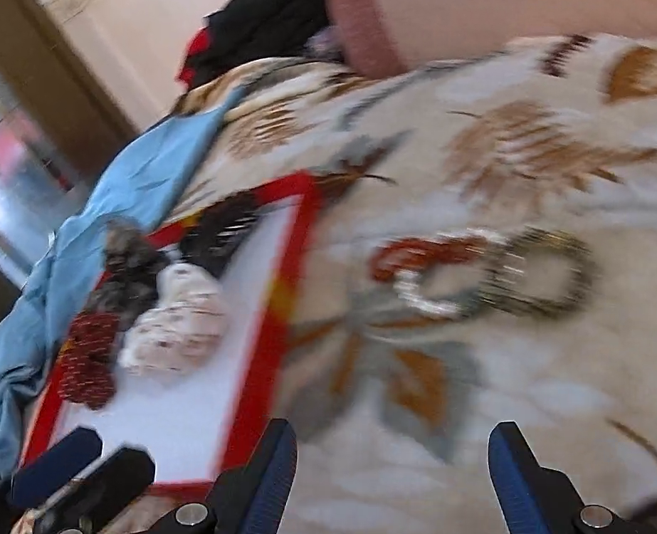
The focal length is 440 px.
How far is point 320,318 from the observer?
27.3 cm

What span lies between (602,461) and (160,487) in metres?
0.214

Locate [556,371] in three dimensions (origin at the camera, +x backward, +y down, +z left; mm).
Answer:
(-173, 46, -102)

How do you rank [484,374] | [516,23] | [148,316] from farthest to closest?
[516,23]
[148,316]
[484,374]

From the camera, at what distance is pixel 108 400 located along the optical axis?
0.319 meters

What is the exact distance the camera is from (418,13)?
1.633ft

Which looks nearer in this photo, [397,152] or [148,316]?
[148,316]

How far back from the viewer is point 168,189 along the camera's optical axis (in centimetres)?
56.7

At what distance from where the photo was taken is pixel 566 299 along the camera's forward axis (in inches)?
7.66

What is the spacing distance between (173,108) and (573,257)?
77.5 centimetres

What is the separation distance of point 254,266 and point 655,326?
278 mm

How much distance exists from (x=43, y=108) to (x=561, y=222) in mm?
1311

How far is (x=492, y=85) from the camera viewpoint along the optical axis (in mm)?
383

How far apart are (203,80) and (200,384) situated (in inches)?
28.48

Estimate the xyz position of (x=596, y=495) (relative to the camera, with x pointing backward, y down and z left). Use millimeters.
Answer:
(-125, 85, -100)

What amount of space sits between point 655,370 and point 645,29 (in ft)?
1.479

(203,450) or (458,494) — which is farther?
(203,450)

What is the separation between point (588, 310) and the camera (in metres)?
0.183

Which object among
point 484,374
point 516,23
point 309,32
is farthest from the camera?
point 309,32

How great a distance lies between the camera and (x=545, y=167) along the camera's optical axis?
0.263 metres

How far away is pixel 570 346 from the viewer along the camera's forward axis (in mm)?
177

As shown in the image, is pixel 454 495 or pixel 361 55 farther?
pixel 361 55

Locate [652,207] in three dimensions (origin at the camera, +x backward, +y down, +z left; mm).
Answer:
(-198, -40, -181)
